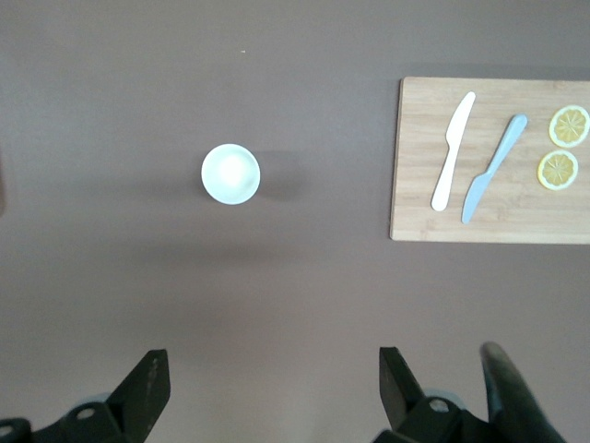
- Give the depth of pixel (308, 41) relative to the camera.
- roughly 502mm
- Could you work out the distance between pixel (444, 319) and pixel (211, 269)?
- roughly 392mm
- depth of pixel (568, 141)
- roughly 517mm
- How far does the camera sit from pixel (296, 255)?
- roughly 565mm
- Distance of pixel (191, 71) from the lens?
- roughly 510mm
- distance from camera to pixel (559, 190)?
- roughly 532mm
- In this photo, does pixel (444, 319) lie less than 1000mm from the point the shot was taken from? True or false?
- true
